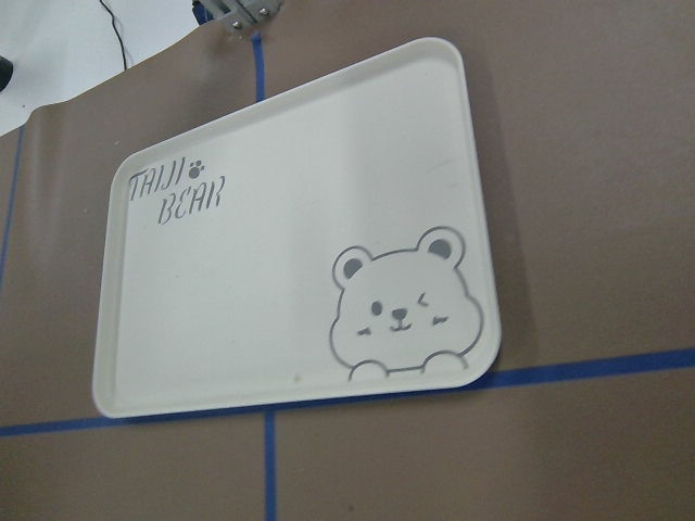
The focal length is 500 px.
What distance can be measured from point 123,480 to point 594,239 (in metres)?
0.430

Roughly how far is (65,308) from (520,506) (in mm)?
484

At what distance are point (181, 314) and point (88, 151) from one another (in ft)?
0.909

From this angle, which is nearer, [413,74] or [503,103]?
[503,103]

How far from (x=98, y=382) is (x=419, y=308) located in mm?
319

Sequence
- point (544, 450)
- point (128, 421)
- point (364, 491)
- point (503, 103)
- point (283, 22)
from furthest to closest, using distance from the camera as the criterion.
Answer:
point (283, 22)
point (128, 421)
point (503, 103)
point (364, 491)
point (544, 450)

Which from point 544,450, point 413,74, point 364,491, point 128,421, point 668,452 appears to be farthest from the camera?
point 128,421

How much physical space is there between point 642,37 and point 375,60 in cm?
19.8

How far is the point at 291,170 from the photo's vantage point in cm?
44.2

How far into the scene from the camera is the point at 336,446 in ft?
1.181

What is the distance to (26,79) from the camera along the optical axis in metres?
0.947

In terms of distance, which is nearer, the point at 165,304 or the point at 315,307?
the point at 315,307

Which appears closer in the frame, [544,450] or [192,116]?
[544,450]

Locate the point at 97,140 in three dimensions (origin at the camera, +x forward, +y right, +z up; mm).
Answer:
(596, -299, 141)

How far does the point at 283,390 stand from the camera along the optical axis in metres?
0.387

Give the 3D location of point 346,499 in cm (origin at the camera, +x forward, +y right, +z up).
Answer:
(34.6, -0.1, -16.6)

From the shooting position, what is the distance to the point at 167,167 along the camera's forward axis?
0.521 meters

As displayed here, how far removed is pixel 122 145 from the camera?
0.570m

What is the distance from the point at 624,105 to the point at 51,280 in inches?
22.93

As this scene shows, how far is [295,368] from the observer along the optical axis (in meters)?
0.389

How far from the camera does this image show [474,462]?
1.035 ft

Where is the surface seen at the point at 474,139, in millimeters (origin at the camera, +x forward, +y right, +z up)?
(371, 92, 88)

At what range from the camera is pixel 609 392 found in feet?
0.957
